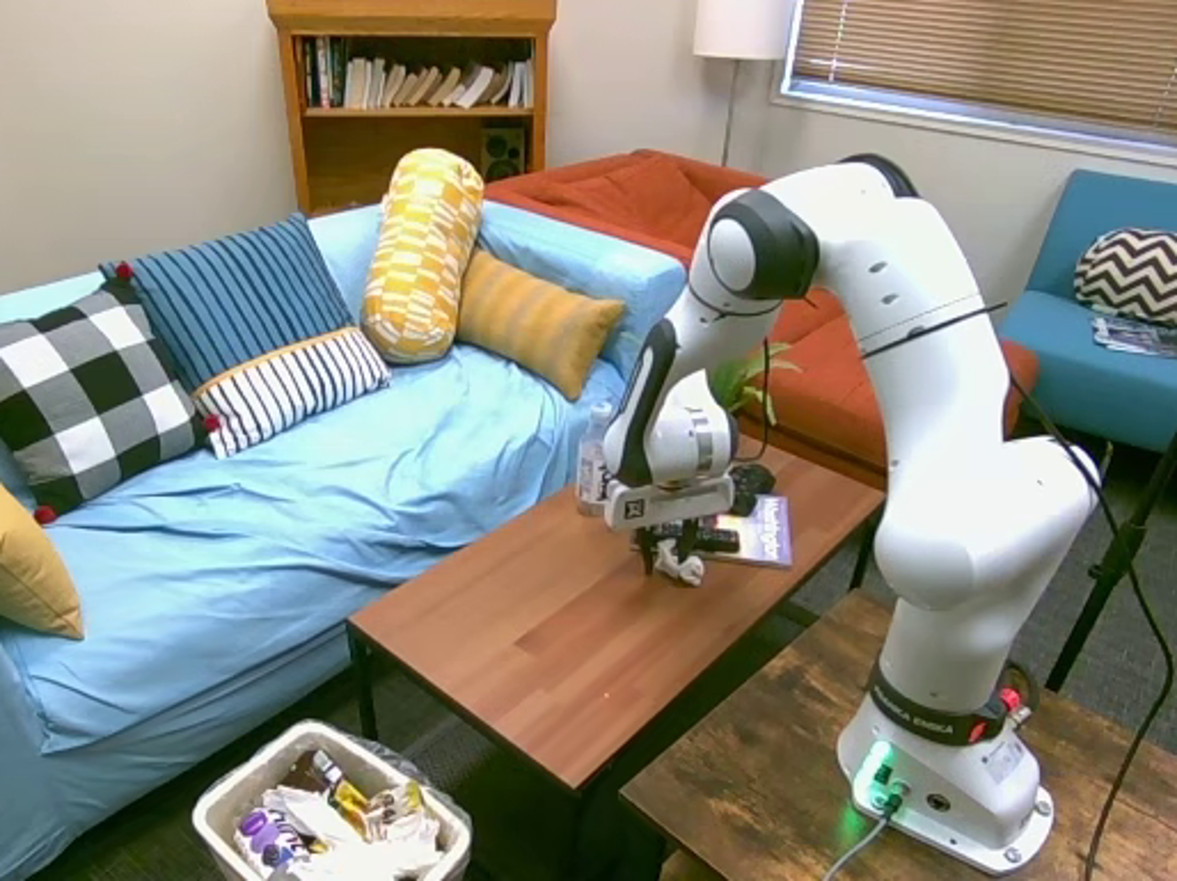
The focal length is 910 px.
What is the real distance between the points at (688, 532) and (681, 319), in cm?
43.9
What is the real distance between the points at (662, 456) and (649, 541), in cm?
26.1
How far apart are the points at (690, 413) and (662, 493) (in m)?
0.171
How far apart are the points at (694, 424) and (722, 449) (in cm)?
4.9
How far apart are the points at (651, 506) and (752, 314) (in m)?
0.416
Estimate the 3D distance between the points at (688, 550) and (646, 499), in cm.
13.1
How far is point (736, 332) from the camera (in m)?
1.027
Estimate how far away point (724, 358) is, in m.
1.057
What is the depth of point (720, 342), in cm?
103.8
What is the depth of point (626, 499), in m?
1.344
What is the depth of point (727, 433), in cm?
119.6
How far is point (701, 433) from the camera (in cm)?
118.9
